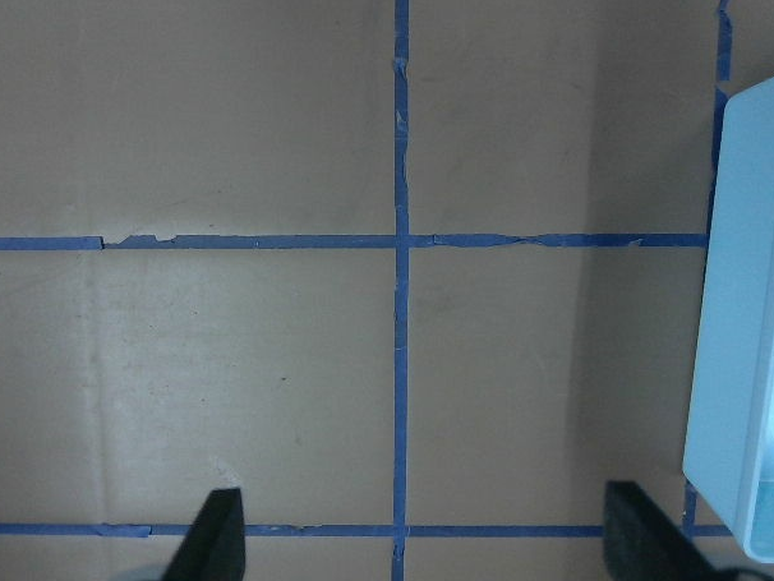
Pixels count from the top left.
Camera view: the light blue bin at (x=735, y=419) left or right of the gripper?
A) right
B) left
A

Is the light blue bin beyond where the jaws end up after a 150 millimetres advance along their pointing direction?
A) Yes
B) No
A

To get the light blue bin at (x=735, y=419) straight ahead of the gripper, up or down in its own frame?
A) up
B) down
B

